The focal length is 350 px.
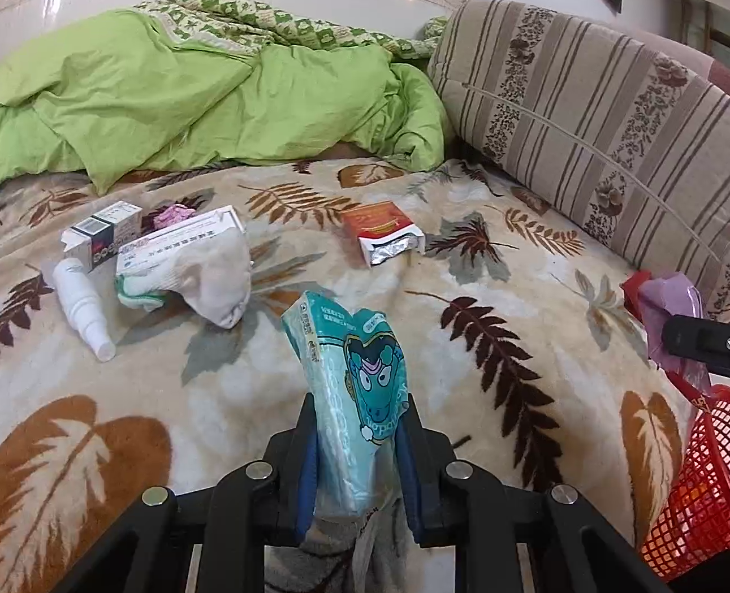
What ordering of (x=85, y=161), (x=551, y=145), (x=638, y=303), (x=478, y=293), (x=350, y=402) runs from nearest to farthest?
1. (x=350, y=402)
2. (x=638, y=303)
3. (x=478, y=293)
4. (x=85, y=161)
5. (x=551, y=145)

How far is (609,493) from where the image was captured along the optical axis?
0.140 m

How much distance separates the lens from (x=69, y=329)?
0.175 m

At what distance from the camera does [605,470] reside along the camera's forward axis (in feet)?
0.496

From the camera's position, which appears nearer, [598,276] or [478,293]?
[478,293]

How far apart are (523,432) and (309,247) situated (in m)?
0.233

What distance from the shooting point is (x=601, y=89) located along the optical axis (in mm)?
389

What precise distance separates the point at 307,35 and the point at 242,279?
2.307 feet

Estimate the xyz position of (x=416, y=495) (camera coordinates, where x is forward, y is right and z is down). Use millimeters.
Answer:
(71, 12, 46)

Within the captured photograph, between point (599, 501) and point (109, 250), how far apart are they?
40.4 cm

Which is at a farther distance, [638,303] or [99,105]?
[99,105]

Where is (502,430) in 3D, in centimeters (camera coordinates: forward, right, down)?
(17.0, 7.6, 7.2)

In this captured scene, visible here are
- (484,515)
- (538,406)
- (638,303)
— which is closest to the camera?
(484,515)

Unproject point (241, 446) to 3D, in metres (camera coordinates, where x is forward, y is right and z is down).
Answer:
(0.143, -0.057, 0.069)

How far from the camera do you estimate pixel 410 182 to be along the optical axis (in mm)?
531

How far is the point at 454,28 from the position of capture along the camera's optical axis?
1.835 feet

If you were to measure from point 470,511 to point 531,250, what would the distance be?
403mm

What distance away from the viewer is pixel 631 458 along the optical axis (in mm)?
160

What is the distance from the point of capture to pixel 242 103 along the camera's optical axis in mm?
508

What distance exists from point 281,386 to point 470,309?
0.161m

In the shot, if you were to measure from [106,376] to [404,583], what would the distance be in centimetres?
18.7

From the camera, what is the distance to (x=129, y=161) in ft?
1.284

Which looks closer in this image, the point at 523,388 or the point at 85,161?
the point at 523,388
